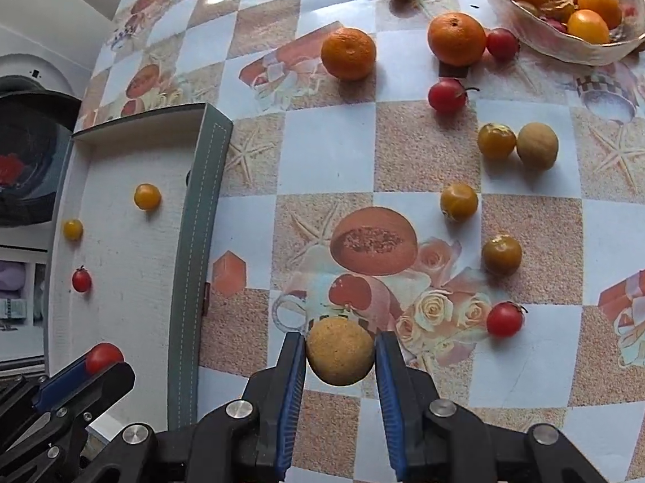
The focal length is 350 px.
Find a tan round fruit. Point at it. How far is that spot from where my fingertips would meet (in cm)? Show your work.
Where the fingertips would meet: at (341, 351), depth ≈ 12.9 cm
Tan round fruit: at (340, 349), depth ≈ 11.2 cm
Ahead = object depth − fingertip depth = 11.2 − 12.9 = -1.7 cm
Right of the fingertips ≈ 0.0 cm
Down from the fingertips ≈ -0.6 cm
Distance = √(ahead² + right² + down²) = √((-1.7)² + 0.0² + (-0.6)²) = 1.8 cm
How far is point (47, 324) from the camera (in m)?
0.267
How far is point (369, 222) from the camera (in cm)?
20.7
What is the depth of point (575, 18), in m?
0.144
